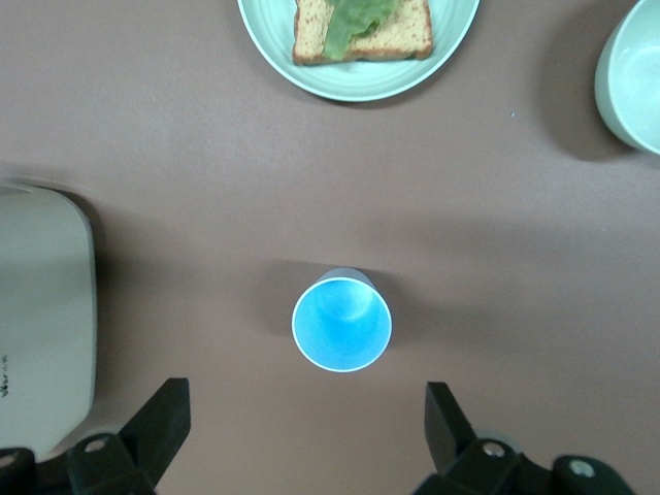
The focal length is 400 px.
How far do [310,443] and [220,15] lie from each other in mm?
425

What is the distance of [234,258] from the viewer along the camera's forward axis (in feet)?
1.279

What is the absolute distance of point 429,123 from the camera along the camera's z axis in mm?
358

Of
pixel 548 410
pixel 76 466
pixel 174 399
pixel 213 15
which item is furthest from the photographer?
pixel 548 410

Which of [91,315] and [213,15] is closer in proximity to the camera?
[213,15]

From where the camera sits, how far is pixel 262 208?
0.380 meters

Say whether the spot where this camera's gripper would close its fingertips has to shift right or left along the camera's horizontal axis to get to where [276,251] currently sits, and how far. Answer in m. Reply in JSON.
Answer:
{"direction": "left", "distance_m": 0.044}

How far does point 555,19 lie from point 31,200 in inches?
18.35

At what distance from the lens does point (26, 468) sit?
0.318ft

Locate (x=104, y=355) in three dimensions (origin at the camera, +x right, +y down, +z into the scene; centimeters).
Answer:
(-24.0, 10.8, 41.6)

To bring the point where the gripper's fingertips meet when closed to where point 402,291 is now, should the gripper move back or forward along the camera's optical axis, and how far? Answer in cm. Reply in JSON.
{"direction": "forward", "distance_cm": 22.3}

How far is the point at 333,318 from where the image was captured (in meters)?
0.394

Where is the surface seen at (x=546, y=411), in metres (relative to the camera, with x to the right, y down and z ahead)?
(0.215, 0.162, 0.401)

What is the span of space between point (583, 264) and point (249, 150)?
0.330m

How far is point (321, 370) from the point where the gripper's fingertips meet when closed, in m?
0.250

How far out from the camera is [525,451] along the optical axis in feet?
1.345

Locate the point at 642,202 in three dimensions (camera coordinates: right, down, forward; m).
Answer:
(0.281, -0.045, 0.360)

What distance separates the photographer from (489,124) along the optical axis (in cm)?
35.5

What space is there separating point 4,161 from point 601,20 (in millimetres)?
556

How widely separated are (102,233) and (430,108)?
335 millimetres

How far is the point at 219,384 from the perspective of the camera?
415 mm

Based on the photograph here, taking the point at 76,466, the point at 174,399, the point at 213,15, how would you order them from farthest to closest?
the point at 213,15 → the point at 174,399 → the point at 76,466

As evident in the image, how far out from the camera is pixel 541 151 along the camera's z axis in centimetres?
35.6

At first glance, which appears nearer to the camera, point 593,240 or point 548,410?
point 593,240

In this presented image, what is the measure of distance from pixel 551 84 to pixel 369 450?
15.50 inches

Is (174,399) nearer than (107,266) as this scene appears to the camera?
Yes

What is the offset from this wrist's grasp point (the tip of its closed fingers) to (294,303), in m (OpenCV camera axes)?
(-0.028, -0.011, 0.231)
